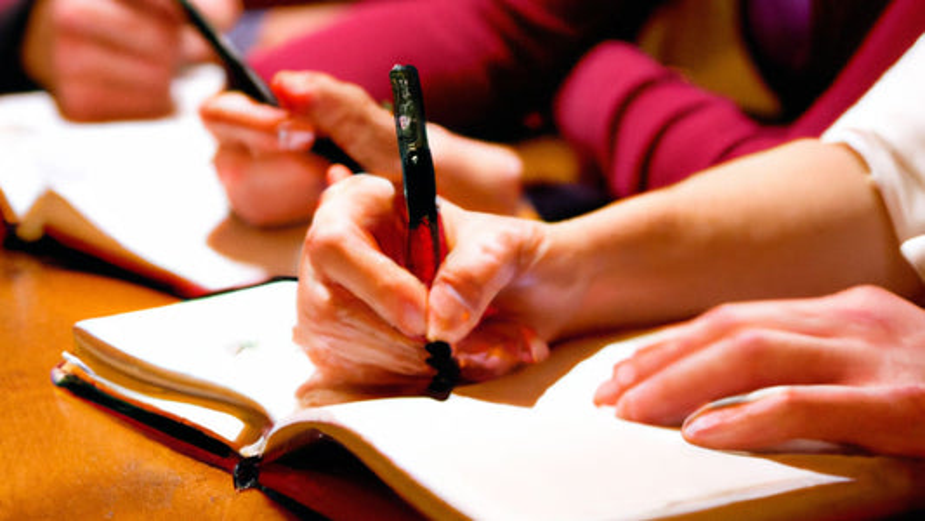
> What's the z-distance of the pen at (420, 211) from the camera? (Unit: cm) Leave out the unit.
41.7
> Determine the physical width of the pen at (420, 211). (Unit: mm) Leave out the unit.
9
